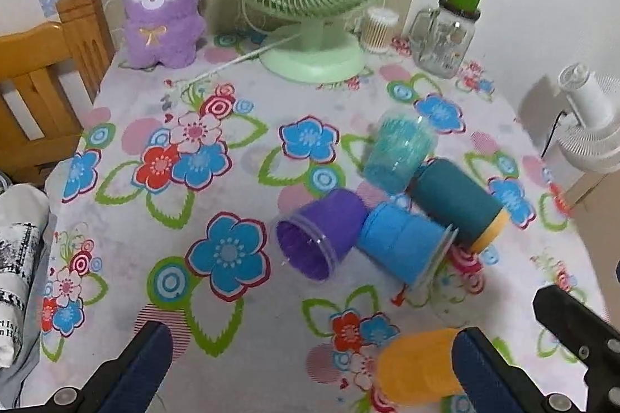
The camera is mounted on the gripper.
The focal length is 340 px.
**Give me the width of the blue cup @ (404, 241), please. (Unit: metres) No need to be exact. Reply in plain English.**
I'd estimate 0.08 m.

